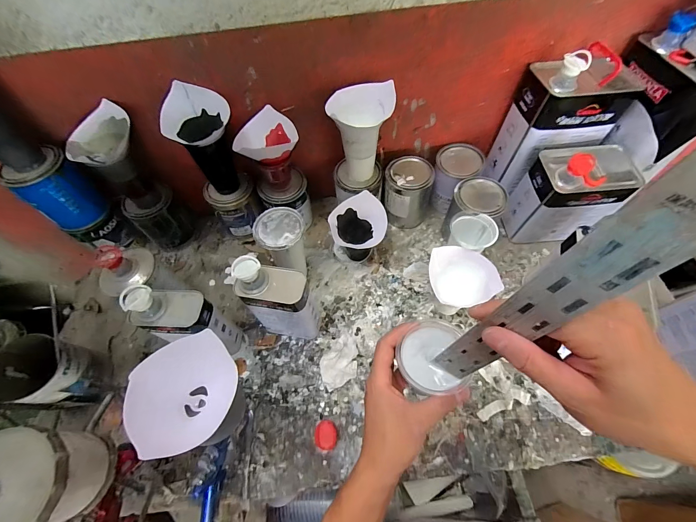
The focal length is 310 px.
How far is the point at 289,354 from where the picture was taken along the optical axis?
0.617 metres

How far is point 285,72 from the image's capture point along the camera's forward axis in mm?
533

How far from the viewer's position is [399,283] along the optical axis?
68.0 cm

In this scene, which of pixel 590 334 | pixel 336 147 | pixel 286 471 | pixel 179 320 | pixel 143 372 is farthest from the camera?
pixel 336 147

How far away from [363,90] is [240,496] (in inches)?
28.10

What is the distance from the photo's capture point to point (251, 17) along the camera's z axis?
0.459 meters

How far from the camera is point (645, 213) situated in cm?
12.0

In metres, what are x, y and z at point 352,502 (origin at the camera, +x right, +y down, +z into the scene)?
(0.004, 0.215, 0.273)

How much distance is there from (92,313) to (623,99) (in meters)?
1.161

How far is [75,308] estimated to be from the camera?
69.2 centimetres

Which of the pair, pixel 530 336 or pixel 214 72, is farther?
pixel 214 72

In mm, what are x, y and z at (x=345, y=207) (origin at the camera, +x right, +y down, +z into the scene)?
(-6, -114, 652)

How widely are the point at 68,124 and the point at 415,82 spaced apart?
0.615m

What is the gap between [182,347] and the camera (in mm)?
367

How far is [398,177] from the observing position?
2.159 ft

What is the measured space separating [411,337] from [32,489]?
1.230 feet

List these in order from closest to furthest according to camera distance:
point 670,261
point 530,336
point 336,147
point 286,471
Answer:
point 670,261 < point 530,336 < point 286,471 < point 336,147

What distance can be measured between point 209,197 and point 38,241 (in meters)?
0.631

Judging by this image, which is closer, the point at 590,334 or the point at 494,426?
the point at 590,334

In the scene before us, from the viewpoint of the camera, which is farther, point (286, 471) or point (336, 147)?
point (336, 147)

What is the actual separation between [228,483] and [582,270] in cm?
61.3

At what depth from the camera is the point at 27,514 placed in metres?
0.264

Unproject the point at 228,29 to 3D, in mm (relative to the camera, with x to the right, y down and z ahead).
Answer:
(-184, -355, 471)
